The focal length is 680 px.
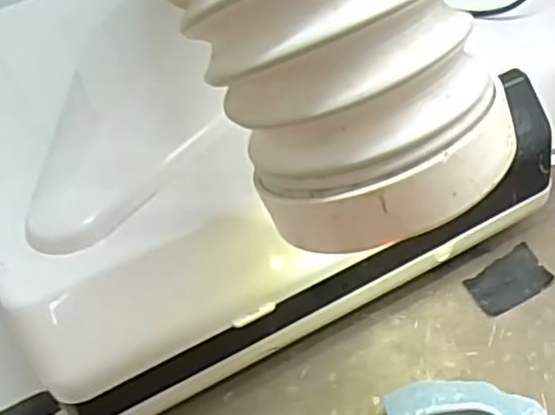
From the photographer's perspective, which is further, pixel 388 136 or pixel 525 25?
pixel 525 25

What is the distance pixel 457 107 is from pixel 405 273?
117 millimetres

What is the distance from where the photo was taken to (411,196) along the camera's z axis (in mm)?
141

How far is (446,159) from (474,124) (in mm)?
12

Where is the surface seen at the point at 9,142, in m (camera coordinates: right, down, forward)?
(-0.091, -0.021, 0.268)

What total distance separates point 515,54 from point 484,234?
0.155m

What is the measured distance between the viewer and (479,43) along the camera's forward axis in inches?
15.07

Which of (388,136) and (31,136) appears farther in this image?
(31,136)

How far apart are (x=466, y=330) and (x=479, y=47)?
0.191m

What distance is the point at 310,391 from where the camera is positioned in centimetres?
24.9

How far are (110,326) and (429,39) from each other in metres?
0.130

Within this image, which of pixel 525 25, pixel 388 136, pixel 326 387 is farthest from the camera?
pixel 525 25

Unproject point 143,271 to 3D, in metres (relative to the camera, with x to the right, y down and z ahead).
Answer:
(-0.039, 0.020, 0.220)

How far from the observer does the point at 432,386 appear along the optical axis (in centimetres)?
22.1

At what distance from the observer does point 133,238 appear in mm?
226

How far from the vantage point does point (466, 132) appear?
14.3 cm

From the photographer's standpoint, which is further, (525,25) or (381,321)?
(525,25)

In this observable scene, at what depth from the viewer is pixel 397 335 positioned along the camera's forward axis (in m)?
0.257

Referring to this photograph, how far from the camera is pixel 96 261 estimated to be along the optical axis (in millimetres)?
220

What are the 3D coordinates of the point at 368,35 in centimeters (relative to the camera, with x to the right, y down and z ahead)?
(1.8, -3.2, 13.4)

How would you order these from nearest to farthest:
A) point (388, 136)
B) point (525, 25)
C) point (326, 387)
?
1. point (388, 136)
2. point (326, 387)
3. point (525, 25)

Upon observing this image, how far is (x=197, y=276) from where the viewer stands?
22.3 cm

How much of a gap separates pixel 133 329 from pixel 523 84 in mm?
161
